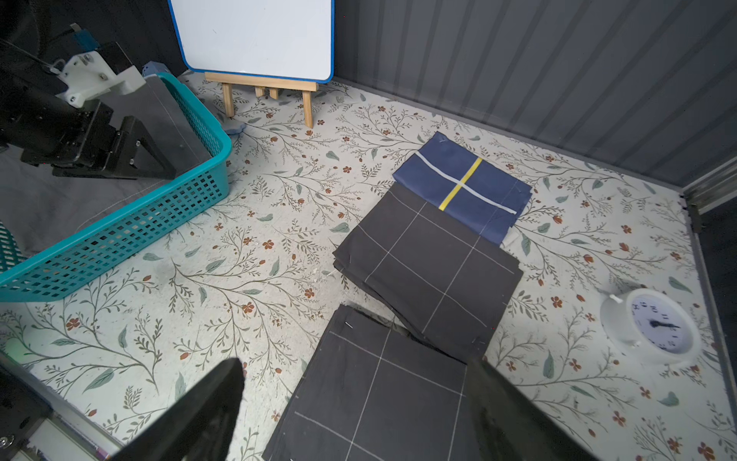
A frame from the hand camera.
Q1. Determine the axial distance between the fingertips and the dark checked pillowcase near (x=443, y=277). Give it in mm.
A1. 246 mm

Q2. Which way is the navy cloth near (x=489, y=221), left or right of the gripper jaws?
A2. Right

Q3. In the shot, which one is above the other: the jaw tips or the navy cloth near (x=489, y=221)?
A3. The navy cloth near (x=489, y=221)

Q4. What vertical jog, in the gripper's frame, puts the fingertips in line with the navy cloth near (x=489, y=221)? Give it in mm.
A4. Down: 95 mm

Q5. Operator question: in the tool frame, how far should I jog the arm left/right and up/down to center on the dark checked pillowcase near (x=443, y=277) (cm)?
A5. Right: 12.4 cm and down: 14.4 cm

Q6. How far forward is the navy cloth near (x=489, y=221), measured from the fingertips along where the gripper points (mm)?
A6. 320 mm

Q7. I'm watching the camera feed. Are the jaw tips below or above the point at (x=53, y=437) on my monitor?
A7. Above

